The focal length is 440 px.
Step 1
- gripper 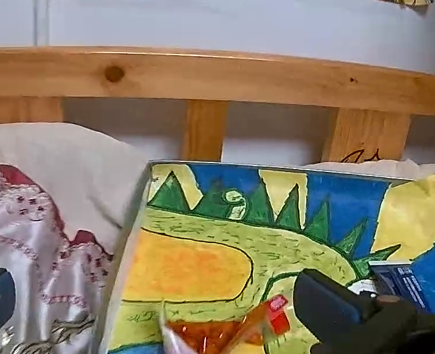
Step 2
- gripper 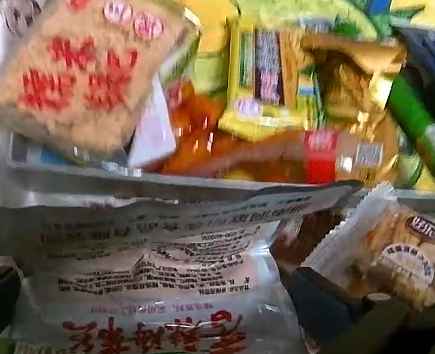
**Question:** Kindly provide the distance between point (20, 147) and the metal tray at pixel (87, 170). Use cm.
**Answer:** 3.9

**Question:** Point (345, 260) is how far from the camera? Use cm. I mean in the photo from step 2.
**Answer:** 16.9

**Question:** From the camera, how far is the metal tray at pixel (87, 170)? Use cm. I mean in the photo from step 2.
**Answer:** 19.7

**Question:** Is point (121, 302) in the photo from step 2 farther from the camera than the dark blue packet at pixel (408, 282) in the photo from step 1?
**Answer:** no

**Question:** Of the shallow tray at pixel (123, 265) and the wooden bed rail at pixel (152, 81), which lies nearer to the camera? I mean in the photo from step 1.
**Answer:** shallow tray

